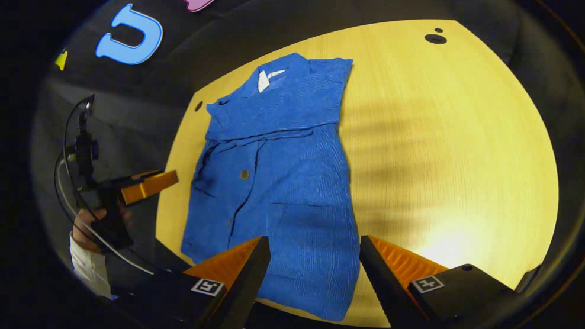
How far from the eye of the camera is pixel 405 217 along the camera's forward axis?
205 mm

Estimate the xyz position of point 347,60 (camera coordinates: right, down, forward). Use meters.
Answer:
(0.108, -0.241, 0.320)

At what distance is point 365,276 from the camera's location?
0.20 m

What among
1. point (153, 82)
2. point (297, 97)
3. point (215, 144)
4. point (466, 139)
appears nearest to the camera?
point (466, 139)

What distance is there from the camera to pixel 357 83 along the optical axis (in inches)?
12.38

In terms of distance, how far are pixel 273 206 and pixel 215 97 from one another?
537 mm

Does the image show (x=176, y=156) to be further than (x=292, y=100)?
Yes

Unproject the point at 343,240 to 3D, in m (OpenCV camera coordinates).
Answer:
(0.066, 0.116, 0.230)

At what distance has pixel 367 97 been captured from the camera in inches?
11.53

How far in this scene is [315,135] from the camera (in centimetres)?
30.0

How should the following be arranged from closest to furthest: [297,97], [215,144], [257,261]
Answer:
[257,261] → [297,97] → [215,144]

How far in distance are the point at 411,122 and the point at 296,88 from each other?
23.8 cm

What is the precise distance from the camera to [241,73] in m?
0.58

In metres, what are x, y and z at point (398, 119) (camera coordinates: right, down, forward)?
(0.163, -0.079, 0.252)

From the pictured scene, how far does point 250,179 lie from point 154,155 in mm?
853

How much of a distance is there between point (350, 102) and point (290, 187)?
19.8 centimetres

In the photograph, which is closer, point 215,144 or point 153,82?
point 215,144

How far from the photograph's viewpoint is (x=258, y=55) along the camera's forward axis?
21.66 inches

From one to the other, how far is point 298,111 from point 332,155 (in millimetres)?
131

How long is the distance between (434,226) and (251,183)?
0.32m

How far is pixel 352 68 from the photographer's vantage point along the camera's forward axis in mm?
334

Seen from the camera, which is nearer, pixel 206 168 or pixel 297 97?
pixel 297 97

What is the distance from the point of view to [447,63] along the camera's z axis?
220mm
